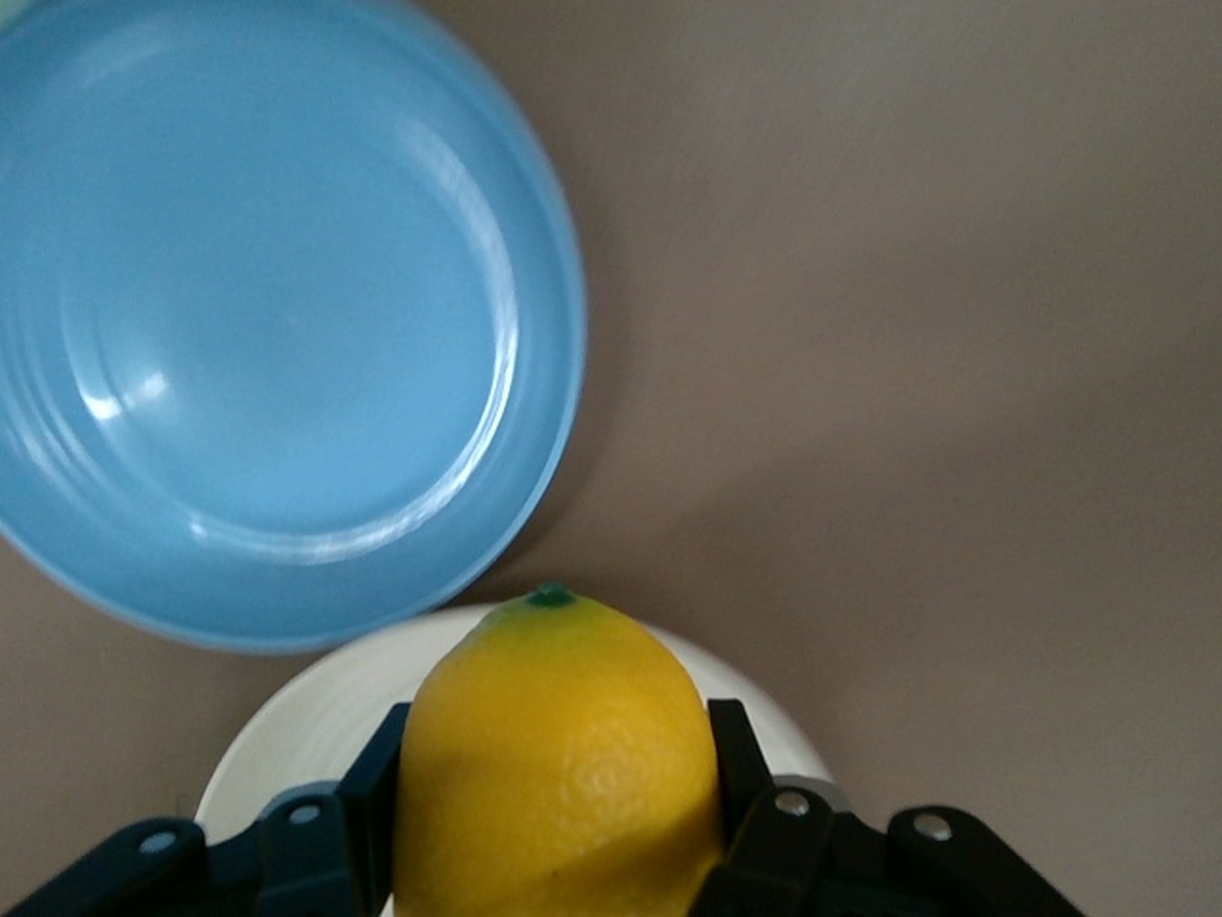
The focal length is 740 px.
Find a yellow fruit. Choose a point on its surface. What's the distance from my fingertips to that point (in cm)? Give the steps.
Where the fingertips would meet: at (567, 730), depth ≈ 16.4 cm
Yellow fruit: at (558, 765), depth ≈ 11.3 cm
Forward = object depth - fingertip depth = 11.3 - 16.4 = -5.1 cm
Right of the fingertips ≈ 0.2 cm
Down from the fingertips ≈ -1.3 cm
Total distance = √(forward² + right² + down²) = √((-5.1)² + 0.2² + (-1.3)²) = 5.3 cm
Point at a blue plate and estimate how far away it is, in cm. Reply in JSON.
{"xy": [294, 300], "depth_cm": 22.7}
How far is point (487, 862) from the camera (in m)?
0.109
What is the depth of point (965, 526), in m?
0.252
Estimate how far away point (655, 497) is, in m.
0.249
